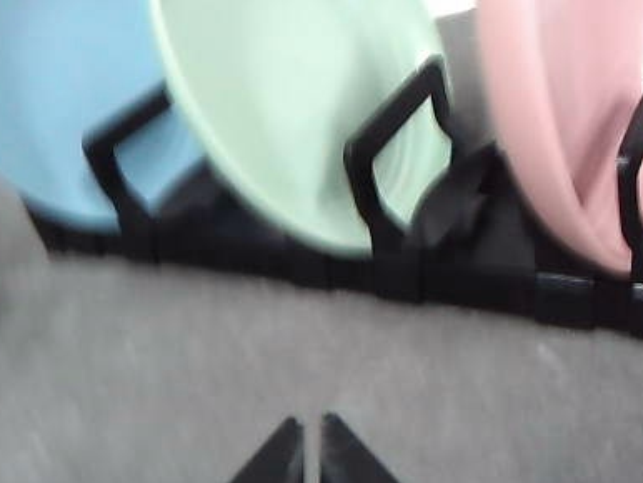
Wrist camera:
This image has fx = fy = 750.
**Question:** I need to know if the spot at (234, 245) is closer than 30cm to the camera. (yes/no)
**Answer:** No.

**Question:** I need to know if the spot at (105, 172) is closer than 20cm to the camera. (yes/no)
**Answer:** No.

**Question:** I need to know if the spot at (532, 190) is closer than 60cm to the camera. (yes/no)
**Answer:** Yes.

**Question:** I need to know if the spot at (232, 332) is closer than 20cm to the camera. (yes/no)
**Answer:** No.

**Question:** I need to know if the spot at (197, 300) is closer than 50cm to the camera. (yes/no)
**Answer:** Yes.

**Question:** I need to know if the spot at (109, 430) is closer than 20cm to the camera. (yes/no)
**Answer:** No.

**Question:** Need depth of the spot at (412, 240) from the camera. Round it.
**Answer:** 34cm.

**Question:** In the actual world, the spot at (109, 430) is how far from the spot at (197, 300)? Round it.
**Answer:** 9cm.

